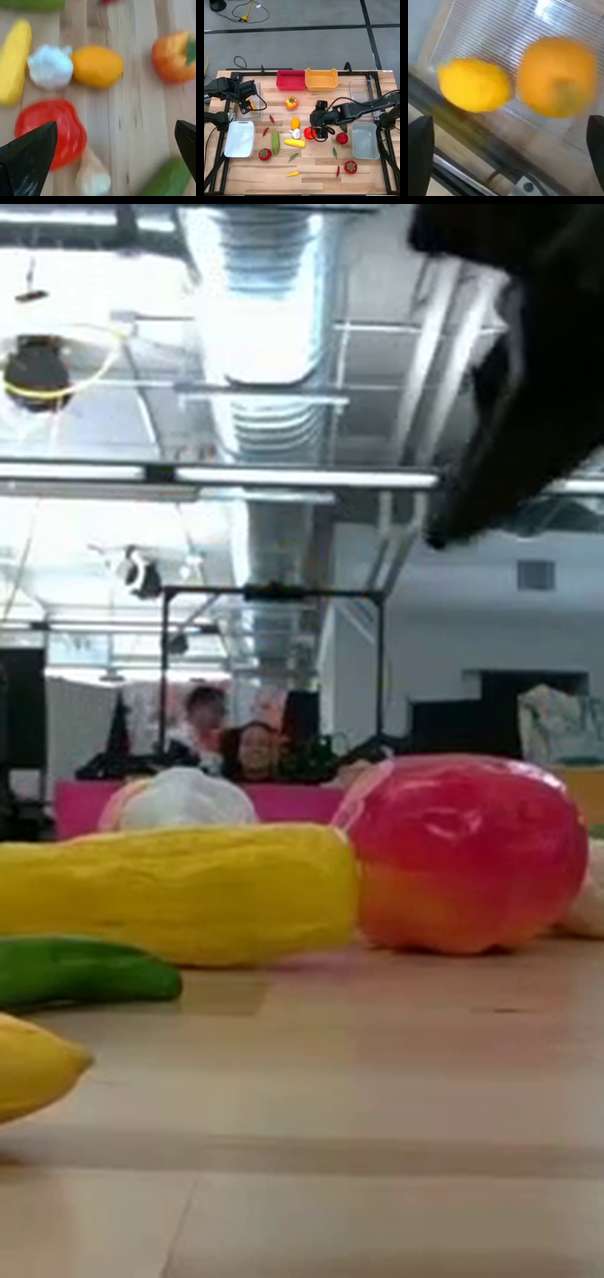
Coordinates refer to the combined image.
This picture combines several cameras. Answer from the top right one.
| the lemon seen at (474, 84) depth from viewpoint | 9.9 inches |
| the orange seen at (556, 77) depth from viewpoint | 8.5 inches |
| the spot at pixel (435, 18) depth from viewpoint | 11.3 inches |
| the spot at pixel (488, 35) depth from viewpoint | 11.1 inches |
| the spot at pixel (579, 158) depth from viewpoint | 11.3 inches |
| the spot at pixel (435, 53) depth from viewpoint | 11.8 inches |
